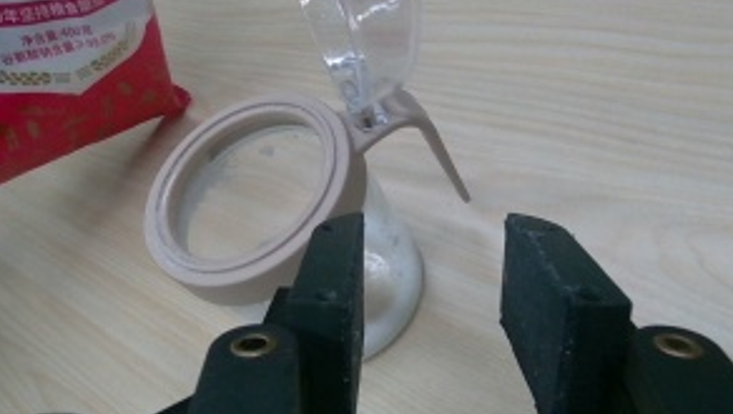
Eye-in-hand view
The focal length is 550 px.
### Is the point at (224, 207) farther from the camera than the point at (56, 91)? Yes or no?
No

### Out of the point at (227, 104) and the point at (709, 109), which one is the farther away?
point at (227, 104)

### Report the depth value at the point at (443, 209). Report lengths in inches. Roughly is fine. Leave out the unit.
10

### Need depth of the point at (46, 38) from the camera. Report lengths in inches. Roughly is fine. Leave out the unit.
11

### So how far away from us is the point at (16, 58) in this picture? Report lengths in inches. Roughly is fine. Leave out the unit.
11

